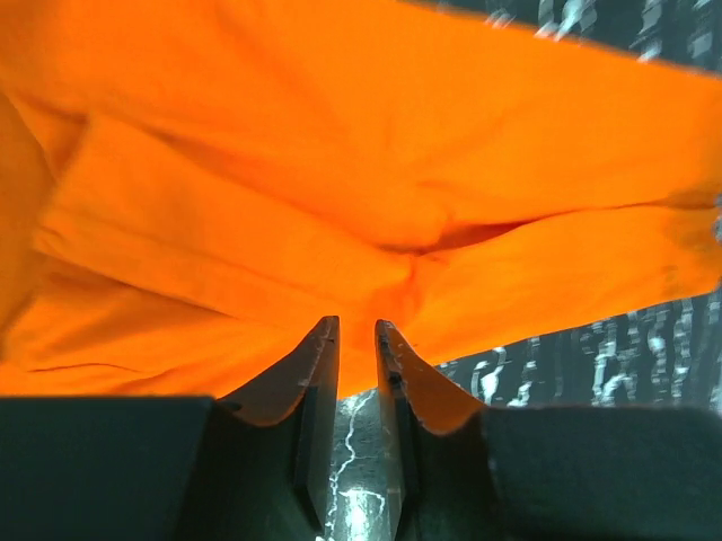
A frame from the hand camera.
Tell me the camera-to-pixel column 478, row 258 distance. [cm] Approx. 28.9 centimetres
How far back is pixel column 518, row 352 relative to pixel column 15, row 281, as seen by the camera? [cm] Approx. 16.9 centimetres
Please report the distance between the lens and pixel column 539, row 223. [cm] Approx. 31.5 centimetres
